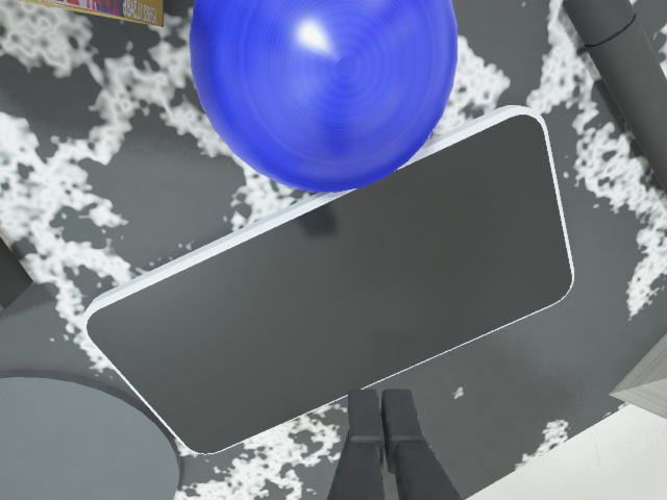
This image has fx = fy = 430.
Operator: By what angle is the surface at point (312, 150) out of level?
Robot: 36°.
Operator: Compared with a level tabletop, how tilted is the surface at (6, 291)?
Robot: 90°.
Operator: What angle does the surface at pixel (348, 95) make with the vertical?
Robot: 80°.
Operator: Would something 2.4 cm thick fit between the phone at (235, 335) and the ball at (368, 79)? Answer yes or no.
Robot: No.
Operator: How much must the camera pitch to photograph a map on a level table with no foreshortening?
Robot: 26°.
